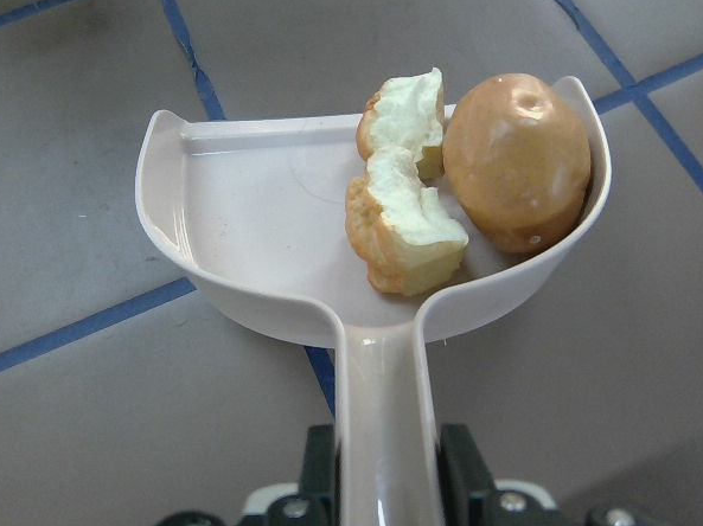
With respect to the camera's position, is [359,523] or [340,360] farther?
[340,360]

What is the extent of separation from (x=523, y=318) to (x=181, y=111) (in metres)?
0.244

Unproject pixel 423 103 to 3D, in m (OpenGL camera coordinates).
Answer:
(0.035, 0.077, -0.265)

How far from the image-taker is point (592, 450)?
0.273m

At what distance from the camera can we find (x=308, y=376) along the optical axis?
0.946 ft

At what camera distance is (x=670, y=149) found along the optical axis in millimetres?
335

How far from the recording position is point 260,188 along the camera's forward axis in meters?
0.275

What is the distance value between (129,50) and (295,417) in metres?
0.271

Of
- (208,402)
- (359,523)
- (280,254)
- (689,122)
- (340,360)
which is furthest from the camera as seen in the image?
(689,122)

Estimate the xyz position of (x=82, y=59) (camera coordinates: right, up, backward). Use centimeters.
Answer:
(-18.2, 13.8, -37.1)

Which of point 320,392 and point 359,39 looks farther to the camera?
point 359,39

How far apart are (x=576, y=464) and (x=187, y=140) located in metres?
0.253

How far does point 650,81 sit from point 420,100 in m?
0.185

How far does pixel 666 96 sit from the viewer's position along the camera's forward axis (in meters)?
0.349

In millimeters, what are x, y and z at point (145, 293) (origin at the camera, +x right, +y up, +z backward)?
(-116, -17, -308)

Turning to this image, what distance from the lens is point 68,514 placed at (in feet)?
0.874

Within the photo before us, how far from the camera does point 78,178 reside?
336 millimetres

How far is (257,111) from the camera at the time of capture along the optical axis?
35.1 centimetres

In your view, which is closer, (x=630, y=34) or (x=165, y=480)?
(x=165, y=480)

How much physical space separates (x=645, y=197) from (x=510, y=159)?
15.4cm

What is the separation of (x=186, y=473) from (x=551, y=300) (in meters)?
0.211

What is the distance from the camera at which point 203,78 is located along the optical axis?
1.189 ft

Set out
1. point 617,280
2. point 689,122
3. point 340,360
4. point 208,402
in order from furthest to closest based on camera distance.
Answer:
1. point 689,122
2. point 617,280
3. point 208,402
4. point 340,360
